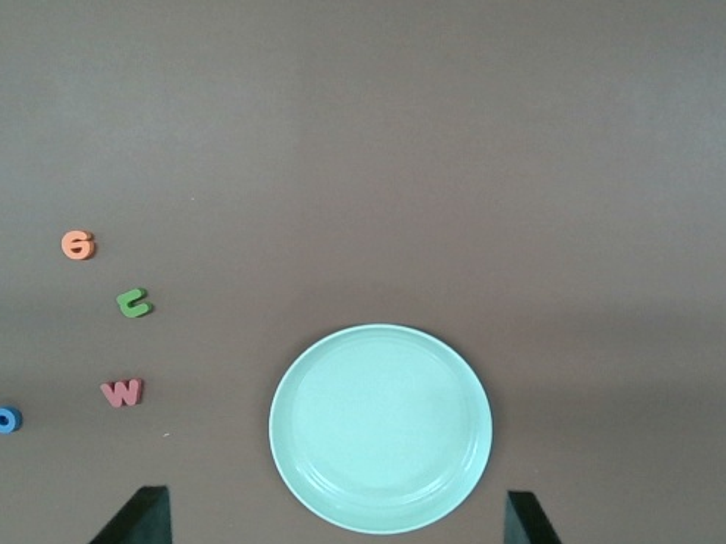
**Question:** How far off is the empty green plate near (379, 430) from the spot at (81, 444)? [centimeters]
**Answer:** 28.8 centimeters

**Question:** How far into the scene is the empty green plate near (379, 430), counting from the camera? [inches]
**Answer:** 20.4 inches

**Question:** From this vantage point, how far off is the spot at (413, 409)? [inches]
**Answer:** 20.2 inches

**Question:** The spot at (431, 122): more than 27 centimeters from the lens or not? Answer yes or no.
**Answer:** yes

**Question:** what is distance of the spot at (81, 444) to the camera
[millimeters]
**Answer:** 544 millimeters

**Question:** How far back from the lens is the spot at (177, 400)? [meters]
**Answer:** 0.532 meters

